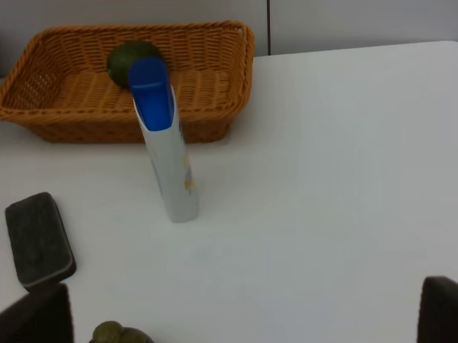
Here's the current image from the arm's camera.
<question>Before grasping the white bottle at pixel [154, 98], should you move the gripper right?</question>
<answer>no</answer>
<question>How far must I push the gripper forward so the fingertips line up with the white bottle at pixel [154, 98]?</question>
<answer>10.1 in</answer>
